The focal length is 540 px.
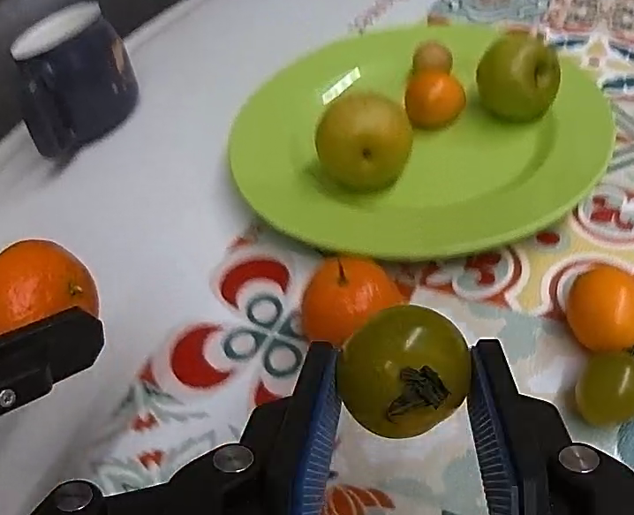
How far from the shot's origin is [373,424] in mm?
114

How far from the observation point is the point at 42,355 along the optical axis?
0.431 ft

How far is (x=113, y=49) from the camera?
0.370 metres

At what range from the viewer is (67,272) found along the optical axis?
152mm

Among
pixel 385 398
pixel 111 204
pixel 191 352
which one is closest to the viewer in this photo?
pixel 385 398

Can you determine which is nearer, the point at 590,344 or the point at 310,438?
the point at 310,438

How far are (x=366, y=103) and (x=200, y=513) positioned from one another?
22.5 centimetres

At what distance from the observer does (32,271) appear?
142 mm

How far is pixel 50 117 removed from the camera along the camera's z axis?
0.347 metres

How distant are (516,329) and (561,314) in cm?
2.1

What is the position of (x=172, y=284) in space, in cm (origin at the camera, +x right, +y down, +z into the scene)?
(-7.6, 1.4, 27.8)

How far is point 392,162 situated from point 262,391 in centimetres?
12.6

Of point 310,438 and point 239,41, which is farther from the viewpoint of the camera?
point 239,41

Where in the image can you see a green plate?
[308,210]

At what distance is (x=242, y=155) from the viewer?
30.7 cm

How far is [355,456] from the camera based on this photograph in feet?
0.652

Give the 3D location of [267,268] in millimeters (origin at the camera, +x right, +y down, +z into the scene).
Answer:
(-25, 5, 273)

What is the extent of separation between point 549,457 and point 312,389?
45 mm
